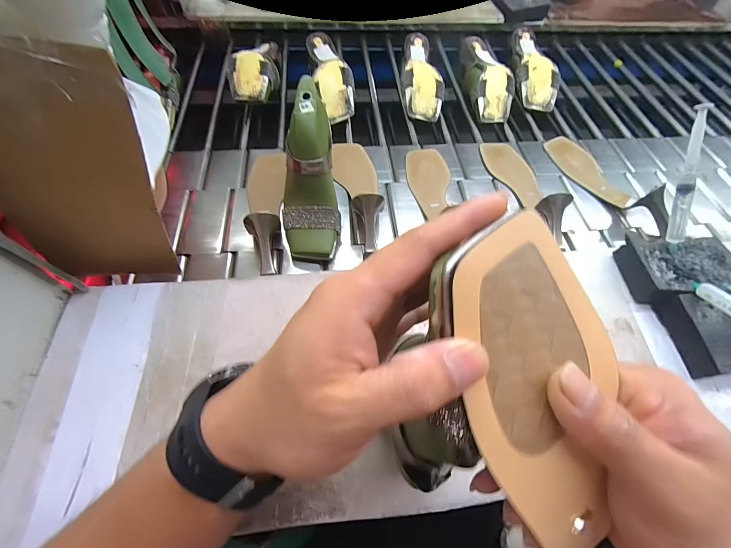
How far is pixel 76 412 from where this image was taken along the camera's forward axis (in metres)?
0.306

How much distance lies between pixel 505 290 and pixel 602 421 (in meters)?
0.064

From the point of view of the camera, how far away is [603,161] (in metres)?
0.637

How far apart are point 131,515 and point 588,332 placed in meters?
0.232

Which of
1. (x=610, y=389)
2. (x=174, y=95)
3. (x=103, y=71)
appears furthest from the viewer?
(x=174, y=95)

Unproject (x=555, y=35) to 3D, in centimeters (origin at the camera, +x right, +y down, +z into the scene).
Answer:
(51.3, -64.4, 88.6)

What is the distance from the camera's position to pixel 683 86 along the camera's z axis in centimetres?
79.7

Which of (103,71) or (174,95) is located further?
(174,95)

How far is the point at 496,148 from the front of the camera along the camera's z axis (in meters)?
0.612

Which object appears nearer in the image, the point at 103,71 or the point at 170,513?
the point at 170,513

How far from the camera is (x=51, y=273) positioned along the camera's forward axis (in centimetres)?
33.0

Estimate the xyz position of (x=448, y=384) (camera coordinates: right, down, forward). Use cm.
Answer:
(3.1, 4.1, 12.3)

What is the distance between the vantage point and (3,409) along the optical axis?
0.290 meters

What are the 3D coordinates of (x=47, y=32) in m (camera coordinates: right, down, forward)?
(-0.234, -0.178, 0.242)

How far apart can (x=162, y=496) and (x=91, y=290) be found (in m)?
0.317

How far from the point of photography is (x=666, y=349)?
37.2 centimetres

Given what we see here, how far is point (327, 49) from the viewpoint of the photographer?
0.672 metres

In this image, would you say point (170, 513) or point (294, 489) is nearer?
point (170, 513)

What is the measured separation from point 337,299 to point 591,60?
1079mm

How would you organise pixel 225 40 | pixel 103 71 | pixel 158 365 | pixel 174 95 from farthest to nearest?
pixel 225 40
pixel 174 95
pixel 158 365
pixel 103 71

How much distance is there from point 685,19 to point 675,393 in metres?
1.335

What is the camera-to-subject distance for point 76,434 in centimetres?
29.7

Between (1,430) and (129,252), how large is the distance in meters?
0.184
